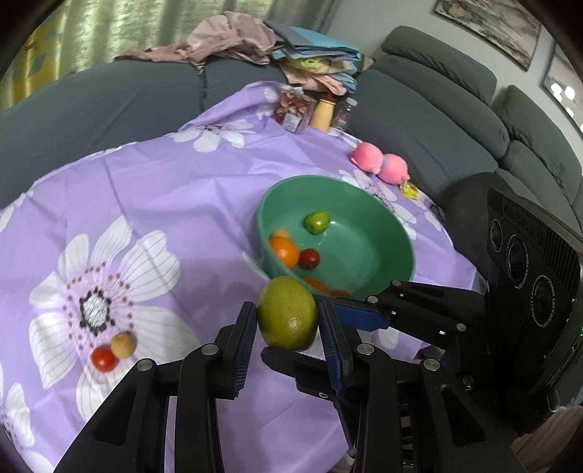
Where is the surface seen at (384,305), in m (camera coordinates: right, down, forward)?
(0.059, 0.035, 0.129)

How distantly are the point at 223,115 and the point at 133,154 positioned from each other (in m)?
0.262

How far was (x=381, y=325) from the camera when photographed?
4.83 inches

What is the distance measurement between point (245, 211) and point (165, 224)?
12.5 cm

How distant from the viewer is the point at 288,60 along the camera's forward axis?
515 millimetres

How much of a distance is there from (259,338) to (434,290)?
164 millimetres

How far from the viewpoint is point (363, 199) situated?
0.323 meters

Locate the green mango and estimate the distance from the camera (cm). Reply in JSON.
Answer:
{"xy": [287, 314], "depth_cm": 10.9}

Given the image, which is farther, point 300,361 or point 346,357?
point 300,361

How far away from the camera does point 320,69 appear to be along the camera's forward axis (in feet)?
1.759

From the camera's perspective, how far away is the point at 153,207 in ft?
0.932

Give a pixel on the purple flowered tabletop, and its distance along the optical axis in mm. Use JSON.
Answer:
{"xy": [164, 189], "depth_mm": 310}

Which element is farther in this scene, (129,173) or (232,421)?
(129,173)

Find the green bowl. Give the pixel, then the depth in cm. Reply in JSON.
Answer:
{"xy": [401, 233], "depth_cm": 28.6}

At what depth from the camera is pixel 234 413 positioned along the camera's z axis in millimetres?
163

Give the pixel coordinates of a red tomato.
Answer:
(104, 358)

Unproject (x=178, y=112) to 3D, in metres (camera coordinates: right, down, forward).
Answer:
(-0.285, -0.348, 0.440)

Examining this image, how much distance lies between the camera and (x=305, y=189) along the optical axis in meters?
0.314

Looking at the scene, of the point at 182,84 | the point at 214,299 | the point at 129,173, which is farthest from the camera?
the point at 182,84

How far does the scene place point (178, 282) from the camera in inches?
8.70

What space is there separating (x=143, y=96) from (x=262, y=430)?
2.107 ft

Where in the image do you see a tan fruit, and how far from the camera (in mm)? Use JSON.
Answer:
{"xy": [123, 345], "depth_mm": 156}
